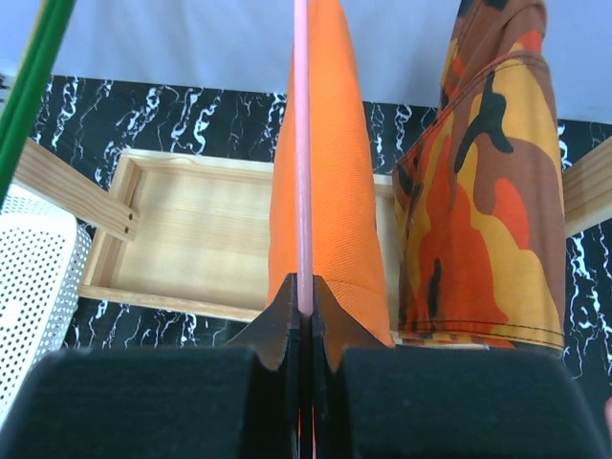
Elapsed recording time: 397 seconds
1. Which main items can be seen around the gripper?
Two hanging fabric items, a shallow wooden tray, a perforated plastic basket and wooden bars
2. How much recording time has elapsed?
The elapsed recording time is 397 seconds.
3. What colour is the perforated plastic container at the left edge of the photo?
The perforated plastic container is white.
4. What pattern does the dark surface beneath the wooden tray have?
White marble-like veining
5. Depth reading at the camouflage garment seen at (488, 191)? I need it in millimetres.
237
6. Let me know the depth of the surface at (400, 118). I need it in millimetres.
642
